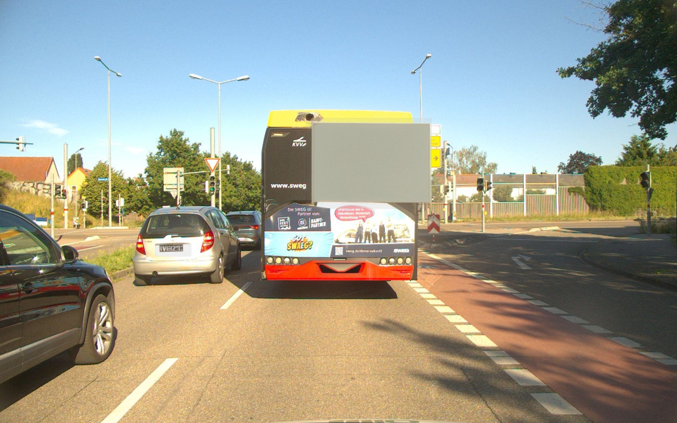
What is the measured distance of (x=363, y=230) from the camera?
9043 millimetres

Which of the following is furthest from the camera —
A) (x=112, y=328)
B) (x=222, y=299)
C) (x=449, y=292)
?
(x=449, y=292)

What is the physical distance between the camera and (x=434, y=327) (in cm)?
745

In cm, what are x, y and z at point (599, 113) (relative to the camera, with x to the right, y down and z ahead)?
(695, -244, 1546)

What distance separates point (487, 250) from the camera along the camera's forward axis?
2105 cm

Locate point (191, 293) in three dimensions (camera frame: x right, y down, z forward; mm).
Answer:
(-2815, 1515, 10546)

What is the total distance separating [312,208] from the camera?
9021 mm

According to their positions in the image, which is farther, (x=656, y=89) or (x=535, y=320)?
(x=656, y=89)

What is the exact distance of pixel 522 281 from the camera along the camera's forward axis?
1226 centimetres

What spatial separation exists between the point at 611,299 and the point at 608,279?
3.04 metres

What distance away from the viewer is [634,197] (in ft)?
214

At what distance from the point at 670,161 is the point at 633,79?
63912 millimetres

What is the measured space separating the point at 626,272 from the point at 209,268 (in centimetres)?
979

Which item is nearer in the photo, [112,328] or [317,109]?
[112,328]

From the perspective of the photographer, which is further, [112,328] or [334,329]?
[334,329]

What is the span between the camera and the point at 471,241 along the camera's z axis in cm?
2597

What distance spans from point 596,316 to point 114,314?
6626 mm

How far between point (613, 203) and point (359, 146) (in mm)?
63308

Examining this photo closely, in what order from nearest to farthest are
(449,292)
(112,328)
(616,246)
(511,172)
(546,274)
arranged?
(112,328)
(449,292)
(546,274)
(616,246)
(511,172)

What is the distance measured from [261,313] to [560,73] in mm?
10325

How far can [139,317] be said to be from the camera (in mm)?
8349

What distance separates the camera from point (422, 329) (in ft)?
23.9

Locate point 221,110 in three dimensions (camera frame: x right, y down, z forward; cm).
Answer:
(-707, -539, 3288)
